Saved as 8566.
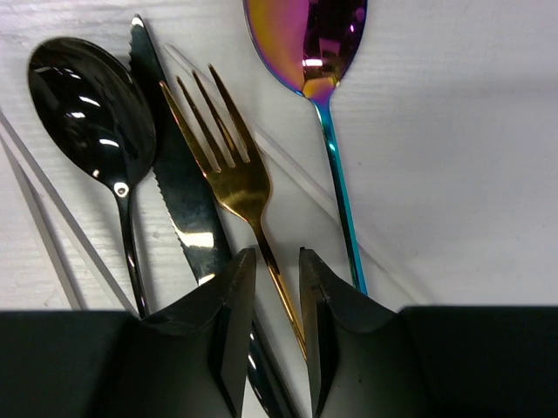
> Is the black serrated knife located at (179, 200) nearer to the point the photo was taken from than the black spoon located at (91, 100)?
Nope
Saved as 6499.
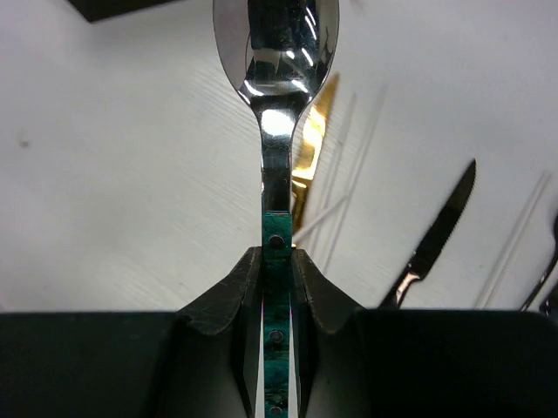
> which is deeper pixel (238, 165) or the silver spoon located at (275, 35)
Pixel (238, 165)
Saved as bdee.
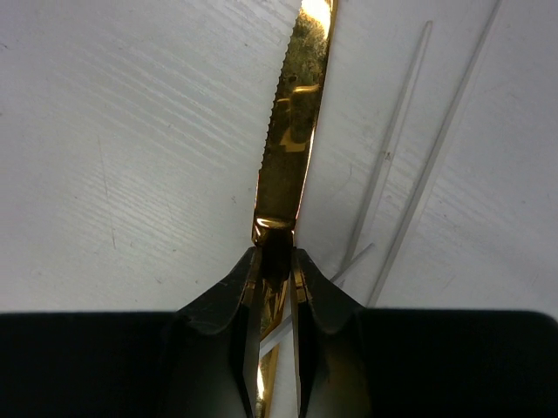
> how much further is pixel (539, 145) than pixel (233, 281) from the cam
~3.6cm
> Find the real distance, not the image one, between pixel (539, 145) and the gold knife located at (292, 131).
~10.1cm
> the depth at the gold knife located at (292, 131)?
~13.4cm
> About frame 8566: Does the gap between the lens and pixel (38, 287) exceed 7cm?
Yep
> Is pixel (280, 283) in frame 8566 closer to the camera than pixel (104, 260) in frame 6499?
Yep
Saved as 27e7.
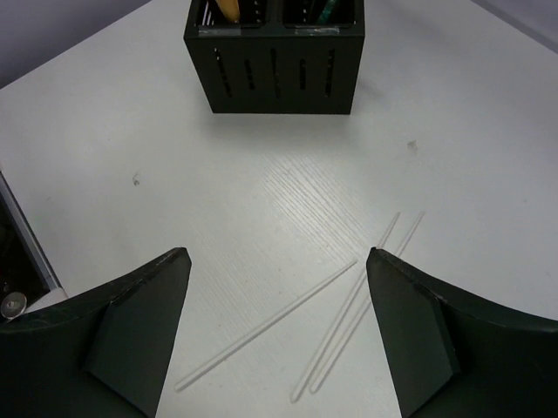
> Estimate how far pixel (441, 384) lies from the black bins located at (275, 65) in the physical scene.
~36.8cm
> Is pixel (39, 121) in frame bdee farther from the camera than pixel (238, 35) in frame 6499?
Yep
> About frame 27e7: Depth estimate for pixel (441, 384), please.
~8.0cm
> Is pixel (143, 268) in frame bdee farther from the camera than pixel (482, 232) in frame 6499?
Nope
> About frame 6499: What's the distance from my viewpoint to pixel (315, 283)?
~9.9cm
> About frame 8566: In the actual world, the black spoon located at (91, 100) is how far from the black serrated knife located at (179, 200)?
~4.8cm
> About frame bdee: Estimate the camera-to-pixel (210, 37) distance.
~12.9cm
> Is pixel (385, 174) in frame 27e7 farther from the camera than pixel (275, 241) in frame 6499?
Yep
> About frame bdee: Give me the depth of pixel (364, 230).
~14.8cm
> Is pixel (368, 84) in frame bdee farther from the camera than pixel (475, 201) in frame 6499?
Nope
